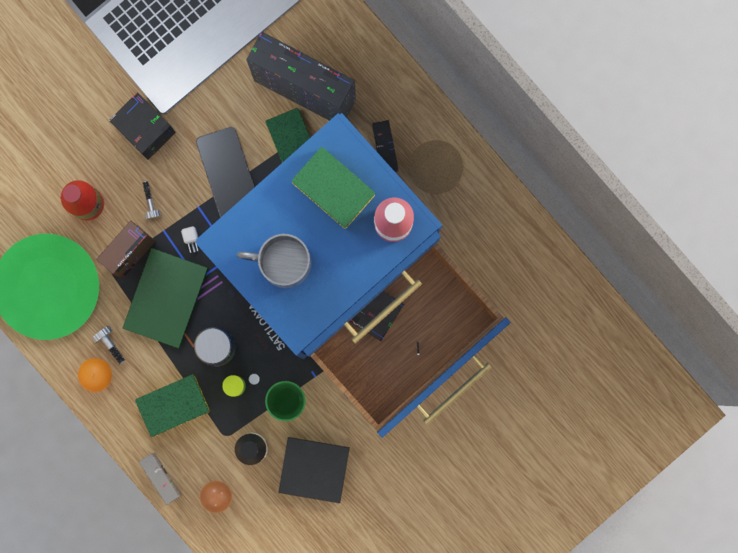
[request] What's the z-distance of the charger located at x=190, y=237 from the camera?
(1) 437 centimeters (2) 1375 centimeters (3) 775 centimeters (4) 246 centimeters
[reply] 1
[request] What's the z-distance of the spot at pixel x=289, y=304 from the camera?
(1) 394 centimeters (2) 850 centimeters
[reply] 1
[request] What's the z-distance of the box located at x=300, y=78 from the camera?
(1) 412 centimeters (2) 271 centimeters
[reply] 1
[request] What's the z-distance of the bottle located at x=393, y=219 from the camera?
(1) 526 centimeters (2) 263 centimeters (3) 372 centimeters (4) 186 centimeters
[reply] 3
